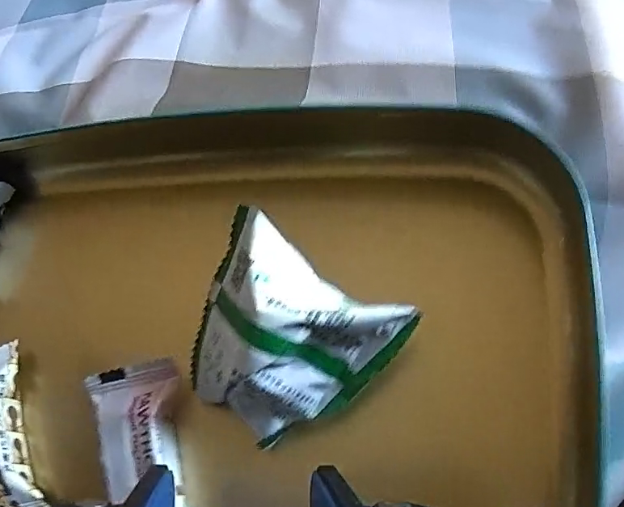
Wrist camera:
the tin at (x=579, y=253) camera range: 17.1 centimeters
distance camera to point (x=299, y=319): 16.5 centimeters
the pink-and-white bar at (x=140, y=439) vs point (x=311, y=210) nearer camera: the pink-and-white bar at (x=140, y=439)
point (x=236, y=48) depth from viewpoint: 27.3 centimeters
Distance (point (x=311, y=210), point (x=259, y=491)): 10.0 centimeters
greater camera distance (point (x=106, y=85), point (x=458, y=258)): point (x=106, y=85)
